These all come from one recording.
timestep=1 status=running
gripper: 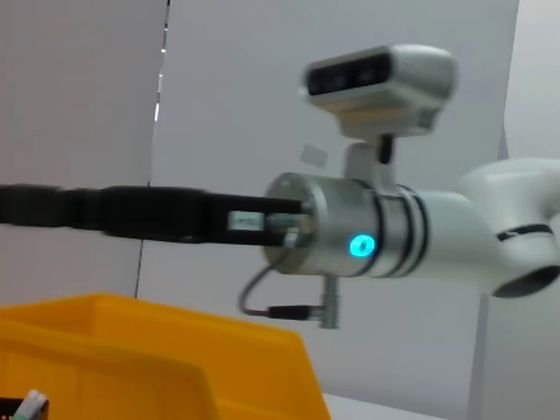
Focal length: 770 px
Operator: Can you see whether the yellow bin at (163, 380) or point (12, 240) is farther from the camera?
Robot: point (12, 240)
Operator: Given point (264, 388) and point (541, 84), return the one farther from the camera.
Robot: point (541, 84)
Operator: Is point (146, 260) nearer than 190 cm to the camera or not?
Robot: yes
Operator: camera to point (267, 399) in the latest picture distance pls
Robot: 57.2 cm
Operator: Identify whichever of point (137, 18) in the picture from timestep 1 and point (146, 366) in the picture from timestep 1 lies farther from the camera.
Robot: point (137, 18) in the picture from timestep 1
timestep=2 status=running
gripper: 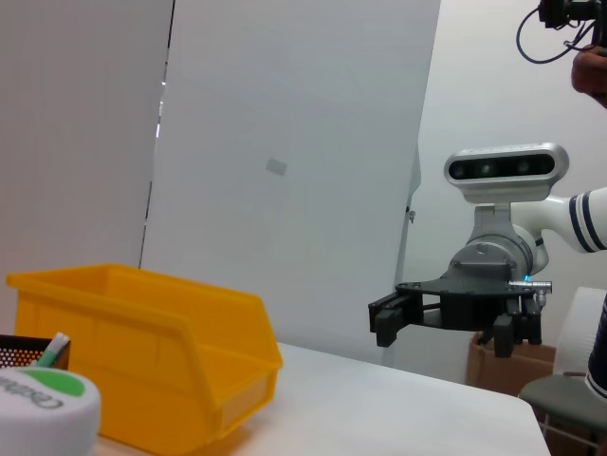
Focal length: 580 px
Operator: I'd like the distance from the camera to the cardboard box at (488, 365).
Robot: 264.0 cm
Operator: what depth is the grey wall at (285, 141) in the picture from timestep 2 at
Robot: 88.3 cm
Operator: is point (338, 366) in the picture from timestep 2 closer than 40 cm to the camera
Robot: no
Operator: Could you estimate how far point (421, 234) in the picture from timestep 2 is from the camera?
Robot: 266.3 cm
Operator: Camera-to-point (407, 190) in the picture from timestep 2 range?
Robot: 85.4 cm
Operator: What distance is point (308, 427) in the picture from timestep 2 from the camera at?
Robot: 57.4 cm
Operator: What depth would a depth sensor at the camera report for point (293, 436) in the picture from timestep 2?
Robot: 54.9 cm
